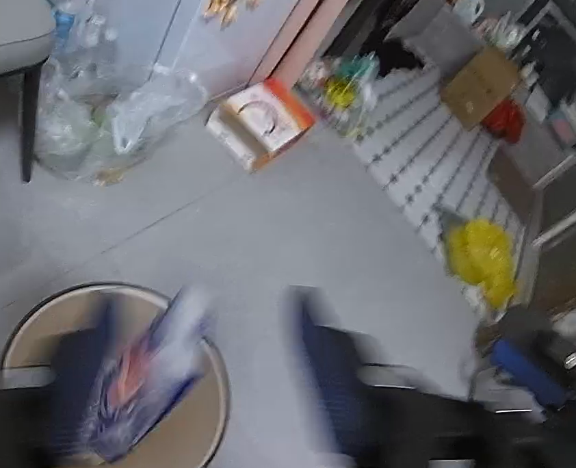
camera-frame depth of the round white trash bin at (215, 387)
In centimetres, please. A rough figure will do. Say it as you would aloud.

forty-five centimetres

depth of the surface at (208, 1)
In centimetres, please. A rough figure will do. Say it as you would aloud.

seventy-five centimetres

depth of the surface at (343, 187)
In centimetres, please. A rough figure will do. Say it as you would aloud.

one hundred thirty-nine centimetres

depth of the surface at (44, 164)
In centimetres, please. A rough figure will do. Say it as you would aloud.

eighty-three centimetres

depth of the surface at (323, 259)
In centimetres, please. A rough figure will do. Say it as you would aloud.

one hundred twenty centimetres

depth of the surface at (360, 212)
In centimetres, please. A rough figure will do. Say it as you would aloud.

one hundred thirty-nine centimetres

